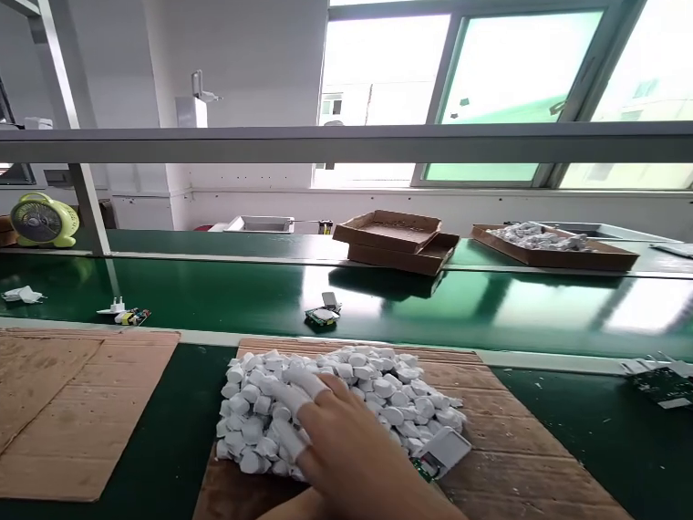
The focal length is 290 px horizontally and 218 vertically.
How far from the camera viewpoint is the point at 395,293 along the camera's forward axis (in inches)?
39.19

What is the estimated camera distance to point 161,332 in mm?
462

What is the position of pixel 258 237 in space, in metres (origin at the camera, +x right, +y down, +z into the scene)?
(-0.362, -0.122, 1.155)

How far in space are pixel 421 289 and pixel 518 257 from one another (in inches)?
15.20

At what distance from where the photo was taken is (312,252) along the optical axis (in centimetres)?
117.3

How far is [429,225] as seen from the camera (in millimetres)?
1208

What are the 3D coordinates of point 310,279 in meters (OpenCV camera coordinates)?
(-0.351, 0.243, 2.809)

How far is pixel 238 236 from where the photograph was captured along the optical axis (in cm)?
119.1

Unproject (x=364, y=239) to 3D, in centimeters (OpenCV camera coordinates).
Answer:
(4.7, -8.5, 92.9)

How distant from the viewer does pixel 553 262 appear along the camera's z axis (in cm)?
111.2

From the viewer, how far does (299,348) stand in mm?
504

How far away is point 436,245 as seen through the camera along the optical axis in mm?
1427

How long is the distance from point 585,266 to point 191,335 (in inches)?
45.99

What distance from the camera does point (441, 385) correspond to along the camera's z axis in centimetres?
49.2
